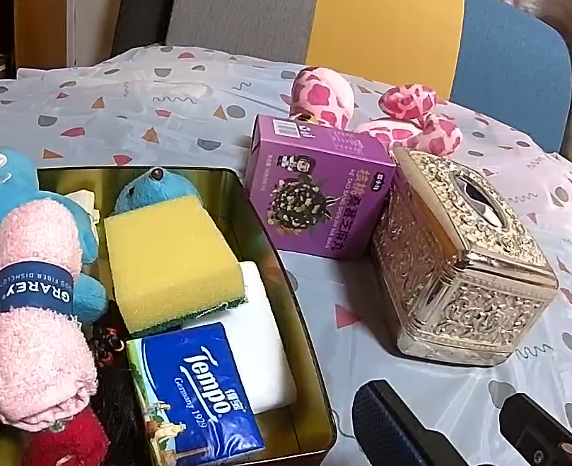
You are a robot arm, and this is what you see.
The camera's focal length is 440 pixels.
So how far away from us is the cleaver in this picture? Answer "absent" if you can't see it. absent
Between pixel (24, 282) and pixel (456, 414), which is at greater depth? Pixel (456, 414).
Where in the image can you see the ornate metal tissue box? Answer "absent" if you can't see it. (465, 263)
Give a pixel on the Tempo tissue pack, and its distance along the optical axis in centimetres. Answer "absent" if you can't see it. (200, 397), 19.5 cm
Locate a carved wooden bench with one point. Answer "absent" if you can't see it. absent
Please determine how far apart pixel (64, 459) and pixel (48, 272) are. 8.9 cm.
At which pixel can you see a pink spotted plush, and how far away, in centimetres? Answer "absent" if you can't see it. (394, 114), 48.5 cm
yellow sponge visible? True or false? True.
